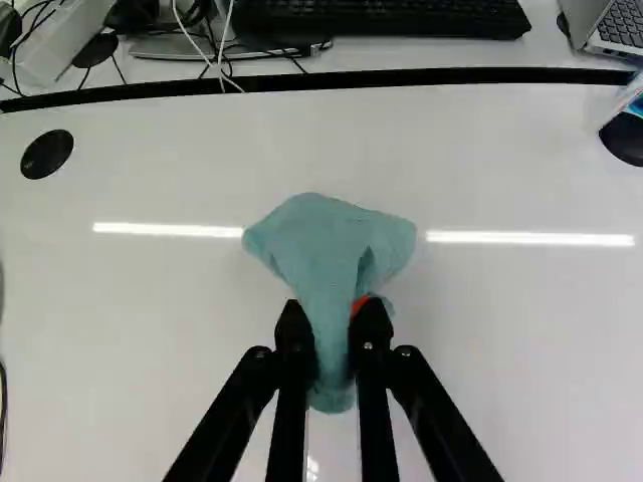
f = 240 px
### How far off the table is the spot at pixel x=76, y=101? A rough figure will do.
0.00 m

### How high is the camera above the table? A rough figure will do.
0.26 m

